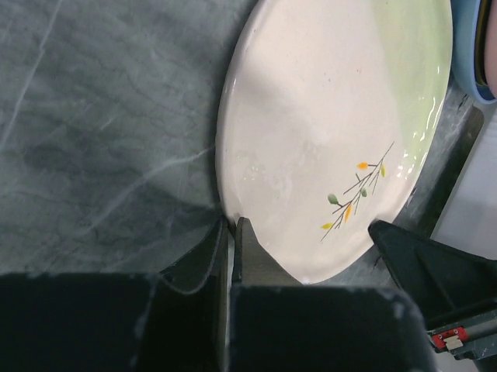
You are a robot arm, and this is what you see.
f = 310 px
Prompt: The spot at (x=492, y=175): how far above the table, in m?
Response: 0.047 m

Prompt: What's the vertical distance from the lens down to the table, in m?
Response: 0.117 m

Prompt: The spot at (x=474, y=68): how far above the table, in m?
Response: 0.028 m

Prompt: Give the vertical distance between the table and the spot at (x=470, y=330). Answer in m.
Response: 0.095 m

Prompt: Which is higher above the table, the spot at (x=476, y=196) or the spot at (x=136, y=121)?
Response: the spot at (x=476, y=196)

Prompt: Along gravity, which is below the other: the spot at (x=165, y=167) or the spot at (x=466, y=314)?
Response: the spot at (x=165, y=167)

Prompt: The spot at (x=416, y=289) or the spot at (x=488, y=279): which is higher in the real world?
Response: the spot at (x=488, y=279)

